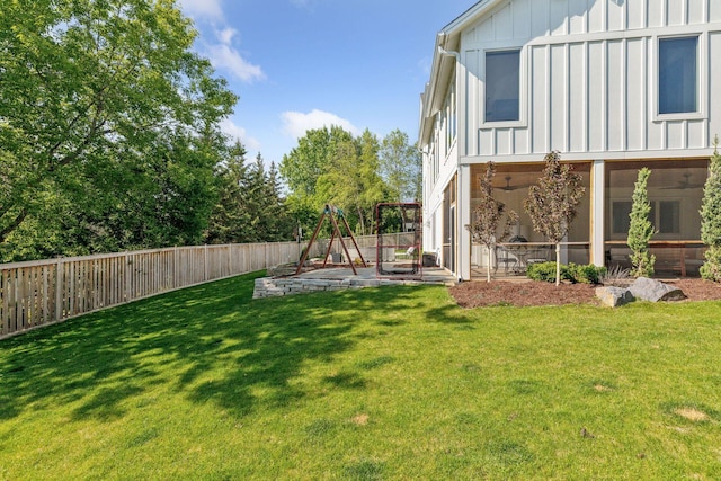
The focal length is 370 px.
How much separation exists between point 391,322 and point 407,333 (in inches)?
24.8

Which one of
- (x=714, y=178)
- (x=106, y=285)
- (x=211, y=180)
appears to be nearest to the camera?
(x=714, y=178)

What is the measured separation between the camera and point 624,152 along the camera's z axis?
8344 mm

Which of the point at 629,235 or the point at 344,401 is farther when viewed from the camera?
the point at 629,235

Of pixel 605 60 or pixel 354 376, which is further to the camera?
pixel 605 60

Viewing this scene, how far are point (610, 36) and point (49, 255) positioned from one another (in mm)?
18593

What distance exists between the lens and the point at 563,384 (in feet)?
11.7

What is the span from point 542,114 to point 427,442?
807cm

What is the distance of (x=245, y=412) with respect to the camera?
11.4 ft

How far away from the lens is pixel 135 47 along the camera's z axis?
1102 centimetres

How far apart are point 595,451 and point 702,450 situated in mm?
706

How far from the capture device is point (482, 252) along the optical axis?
1143 centimetres

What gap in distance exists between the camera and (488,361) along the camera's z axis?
4.25 metres

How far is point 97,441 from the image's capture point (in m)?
3.23

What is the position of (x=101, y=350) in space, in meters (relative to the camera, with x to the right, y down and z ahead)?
(-4.23, 1.81, 5.98)

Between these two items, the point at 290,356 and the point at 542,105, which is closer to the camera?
the point at 290,356

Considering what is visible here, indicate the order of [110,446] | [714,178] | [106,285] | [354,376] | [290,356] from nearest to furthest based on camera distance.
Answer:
1. [110,446]
2. [354,376]
3. [290,356]
4. [714,178]
5. [106,285]

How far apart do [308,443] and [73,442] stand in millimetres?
2165

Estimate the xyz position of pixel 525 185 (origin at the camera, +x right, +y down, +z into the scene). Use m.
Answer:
(5.37, -1.80, 11.89)

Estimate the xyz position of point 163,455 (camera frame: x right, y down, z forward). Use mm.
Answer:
(-1572, 1720, 2922)

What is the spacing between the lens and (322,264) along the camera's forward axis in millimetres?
12172

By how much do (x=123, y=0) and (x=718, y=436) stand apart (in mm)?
15405

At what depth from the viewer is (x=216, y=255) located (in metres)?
15.2
